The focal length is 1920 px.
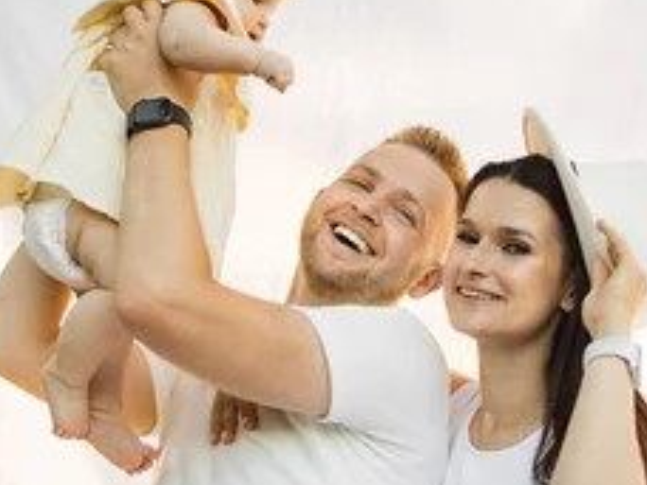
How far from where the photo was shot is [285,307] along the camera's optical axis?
80.4 inches

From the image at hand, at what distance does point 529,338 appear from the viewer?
6.96ft

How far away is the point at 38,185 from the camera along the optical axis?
7.16 ft

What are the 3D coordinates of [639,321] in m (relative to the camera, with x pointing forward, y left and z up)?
(2.10, -0.34, -0.09)

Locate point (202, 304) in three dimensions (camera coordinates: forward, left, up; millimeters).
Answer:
(1923, 120, -62)

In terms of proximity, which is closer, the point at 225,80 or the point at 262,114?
the point at 225,80

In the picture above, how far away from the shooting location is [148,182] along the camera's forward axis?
1.99m

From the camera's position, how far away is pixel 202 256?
1977mm

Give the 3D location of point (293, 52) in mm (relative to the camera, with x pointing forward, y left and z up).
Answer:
(2913, 45, 289)

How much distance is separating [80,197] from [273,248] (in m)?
0.85

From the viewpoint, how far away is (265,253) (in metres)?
2.93

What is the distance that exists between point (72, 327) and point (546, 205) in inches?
21.5

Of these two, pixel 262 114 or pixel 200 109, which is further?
pixel 262 114

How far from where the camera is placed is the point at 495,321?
2.08 m

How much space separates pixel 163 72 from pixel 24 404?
1.11 meters

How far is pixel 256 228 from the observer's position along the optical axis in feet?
9.60

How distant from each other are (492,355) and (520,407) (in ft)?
0.21

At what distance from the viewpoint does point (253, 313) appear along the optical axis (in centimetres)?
196

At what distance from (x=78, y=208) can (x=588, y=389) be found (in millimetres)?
624

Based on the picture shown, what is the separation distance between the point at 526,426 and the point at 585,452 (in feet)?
0.80
